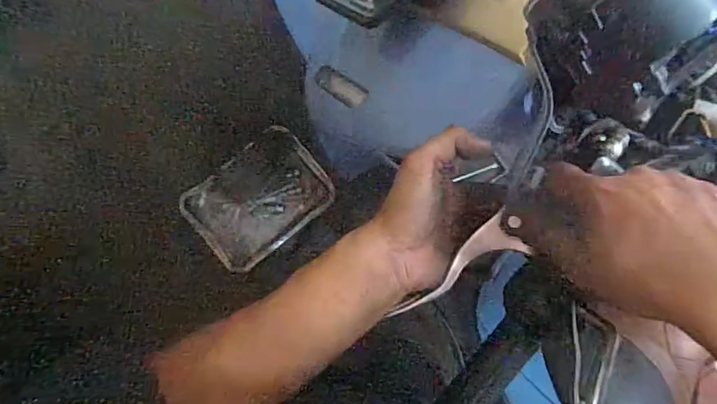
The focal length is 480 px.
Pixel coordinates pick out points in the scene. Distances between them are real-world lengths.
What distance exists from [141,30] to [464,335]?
4.037ft

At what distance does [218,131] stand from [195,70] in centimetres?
18.2

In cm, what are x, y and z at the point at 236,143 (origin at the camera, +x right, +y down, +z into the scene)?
(-33.4, -16.1, 132.3)

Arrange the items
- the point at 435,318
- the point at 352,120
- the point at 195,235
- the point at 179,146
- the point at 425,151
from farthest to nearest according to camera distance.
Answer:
the point at 179,146 → the point at 195,235 → the point at 352,120 → the point at 435,318 → the point at 425,151

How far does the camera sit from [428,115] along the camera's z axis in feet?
1.665

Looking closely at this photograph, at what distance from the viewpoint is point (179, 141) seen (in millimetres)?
1325

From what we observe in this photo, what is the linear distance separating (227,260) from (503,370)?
3.089 ft

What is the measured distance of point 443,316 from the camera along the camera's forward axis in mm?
374

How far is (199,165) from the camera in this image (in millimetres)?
1344

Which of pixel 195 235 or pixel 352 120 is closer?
pixel 352 120

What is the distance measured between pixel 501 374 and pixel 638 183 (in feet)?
0.548

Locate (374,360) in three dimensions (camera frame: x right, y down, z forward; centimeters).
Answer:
(1.2, 11.7, 35.8)

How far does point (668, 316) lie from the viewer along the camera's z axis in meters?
0.256

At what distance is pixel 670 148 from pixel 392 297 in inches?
9.68

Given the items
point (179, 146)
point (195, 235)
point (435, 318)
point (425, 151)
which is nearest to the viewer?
point (425, 151)

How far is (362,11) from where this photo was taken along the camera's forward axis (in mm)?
495

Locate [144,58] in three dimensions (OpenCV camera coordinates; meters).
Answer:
(-0.575, -0.387, 1.301)

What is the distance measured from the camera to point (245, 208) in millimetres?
1228

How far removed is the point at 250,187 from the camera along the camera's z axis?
1224 millimetres

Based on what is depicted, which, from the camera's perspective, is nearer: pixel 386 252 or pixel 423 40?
pixel 386 252

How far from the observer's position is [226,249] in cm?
120.5

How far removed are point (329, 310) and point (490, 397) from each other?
0.137 meters

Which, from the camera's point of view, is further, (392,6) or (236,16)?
(236,16)
